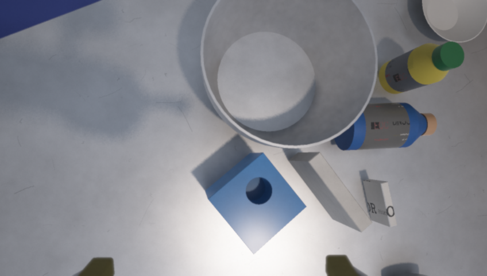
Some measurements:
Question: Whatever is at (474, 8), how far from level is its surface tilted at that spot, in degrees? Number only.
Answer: 43

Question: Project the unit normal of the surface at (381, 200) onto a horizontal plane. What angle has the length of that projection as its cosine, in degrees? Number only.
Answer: 0

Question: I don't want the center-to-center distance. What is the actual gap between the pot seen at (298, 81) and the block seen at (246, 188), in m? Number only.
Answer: 0.008

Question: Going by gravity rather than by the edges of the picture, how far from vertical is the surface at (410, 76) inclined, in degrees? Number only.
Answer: 0

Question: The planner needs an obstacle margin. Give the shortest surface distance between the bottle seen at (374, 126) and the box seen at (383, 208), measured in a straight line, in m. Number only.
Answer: 0.041

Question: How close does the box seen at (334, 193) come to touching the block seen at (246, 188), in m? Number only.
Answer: 0.032

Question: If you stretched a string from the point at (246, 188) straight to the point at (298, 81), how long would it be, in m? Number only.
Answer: 0.161

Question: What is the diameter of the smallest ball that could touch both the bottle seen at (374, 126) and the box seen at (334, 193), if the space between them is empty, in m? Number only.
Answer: 0.042

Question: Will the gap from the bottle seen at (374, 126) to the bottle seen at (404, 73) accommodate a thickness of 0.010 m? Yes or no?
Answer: Yes

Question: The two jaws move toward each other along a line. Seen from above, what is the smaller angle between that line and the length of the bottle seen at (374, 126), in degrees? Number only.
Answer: 2

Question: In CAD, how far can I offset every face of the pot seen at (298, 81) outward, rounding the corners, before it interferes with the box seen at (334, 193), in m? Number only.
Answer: 0.014

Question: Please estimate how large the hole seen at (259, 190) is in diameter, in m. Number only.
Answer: 0.029

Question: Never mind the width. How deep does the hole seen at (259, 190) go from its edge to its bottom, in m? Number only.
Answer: 0.033

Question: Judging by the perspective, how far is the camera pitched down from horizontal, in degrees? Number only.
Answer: 80

